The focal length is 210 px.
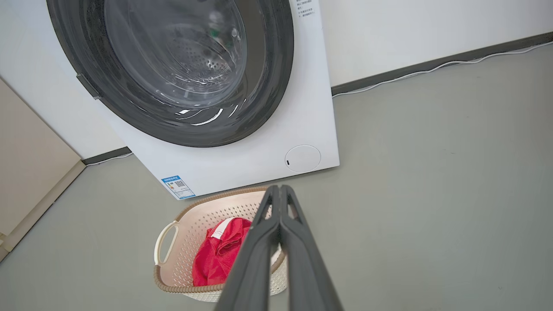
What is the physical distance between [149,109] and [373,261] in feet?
2.209

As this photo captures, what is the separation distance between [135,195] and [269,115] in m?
0.854

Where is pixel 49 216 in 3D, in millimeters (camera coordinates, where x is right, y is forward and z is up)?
(-1259, 1114, -249)

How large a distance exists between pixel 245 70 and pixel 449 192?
2.036 ft

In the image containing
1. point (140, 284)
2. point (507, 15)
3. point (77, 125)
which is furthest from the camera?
point (77, 125)

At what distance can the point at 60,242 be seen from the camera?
0.903 meters

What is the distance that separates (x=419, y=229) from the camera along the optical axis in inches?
20.17

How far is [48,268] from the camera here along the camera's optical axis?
2.623ft

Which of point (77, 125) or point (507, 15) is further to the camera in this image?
point (77, 125)

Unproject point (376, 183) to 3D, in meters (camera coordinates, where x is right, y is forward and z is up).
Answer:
(0.309, 0.655, -0.036)

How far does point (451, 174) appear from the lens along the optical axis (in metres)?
0.604

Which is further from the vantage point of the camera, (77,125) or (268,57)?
(77,125)

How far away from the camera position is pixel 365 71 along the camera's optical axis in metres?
1.107

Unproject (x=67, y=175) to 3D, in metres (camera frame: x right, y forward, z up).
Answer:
(-1.395, 1.358, -0.023)

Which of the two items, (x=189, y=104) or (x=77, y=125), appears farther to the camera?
(x=77, y=125)

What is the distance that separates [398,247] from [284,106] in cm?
44.9

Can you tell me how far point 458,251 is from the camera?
0.452 metres

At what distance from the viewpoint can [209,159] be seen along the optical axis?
69.0 cm

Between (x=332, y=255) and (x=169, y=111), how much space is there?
562mm

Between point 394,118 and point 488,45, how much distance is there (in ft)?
2.443

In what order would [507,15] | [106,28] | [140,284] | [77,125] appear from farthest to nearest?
[77,125], [507,15], [140,284], [106,28]

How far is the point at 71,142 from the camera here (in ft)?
4.564

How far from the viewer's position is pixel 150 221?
834mm
